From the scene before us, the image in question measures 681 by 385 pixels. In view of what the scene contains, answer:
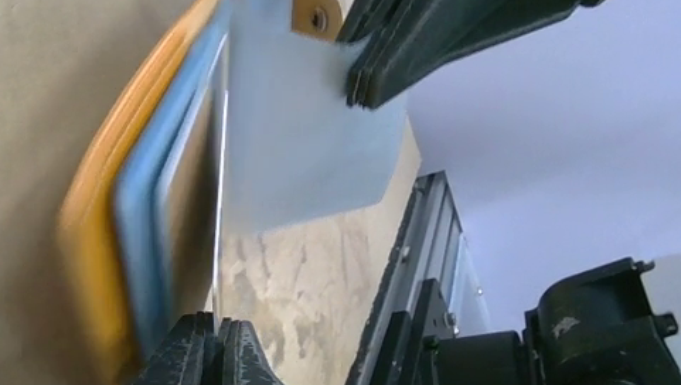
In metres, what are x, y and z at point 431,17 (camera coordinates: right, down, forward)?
(0.020, -0.041, 0.150)

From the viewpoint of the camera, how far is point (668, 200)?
0.639 m

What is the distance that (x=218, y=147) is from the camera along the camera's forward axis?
0.137 metres

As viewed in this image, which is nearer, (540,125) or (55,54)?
(55,54)

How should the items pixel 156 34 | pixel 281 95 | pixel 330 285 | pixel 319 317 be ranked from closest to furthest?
pixel 281 95
pixel 156 34
pixel 319 317
pixel 330 285

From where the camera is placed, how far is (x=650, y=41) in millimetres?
591

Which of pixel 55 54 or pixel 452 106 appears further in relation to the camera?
pixel 452 106

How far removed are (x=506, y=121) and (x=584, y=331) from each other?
1.040 ft

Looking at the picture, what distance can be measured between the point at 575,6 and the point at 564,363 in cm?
23.3

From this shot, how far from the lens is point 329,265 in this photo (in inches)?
13.03

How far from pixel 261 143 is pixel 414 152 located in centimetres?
44.5

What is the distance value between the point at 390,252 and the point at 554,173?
279 mm

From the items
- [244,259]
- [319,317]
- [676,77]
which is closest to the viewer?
[244,259]

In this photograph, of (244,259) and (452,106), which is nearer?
(244,259)

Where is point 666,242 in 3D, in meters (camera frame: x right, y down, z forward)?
(0.318, 0.051, 0.654)

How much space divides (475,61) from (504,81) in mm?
35

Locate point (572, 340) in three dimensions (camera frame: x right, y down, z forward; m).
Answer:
(0.130, 0.085, 0.366)

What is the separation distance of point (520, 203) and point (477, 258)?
0.259ft

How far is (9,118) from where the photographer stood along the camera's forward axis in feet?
0.482

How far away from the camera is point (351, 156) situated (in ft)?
0.596

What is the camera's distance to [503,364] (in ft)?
1.292

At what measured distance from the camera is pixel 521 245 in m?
0.691

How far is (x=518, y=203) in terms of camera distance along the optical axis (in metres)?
0.674
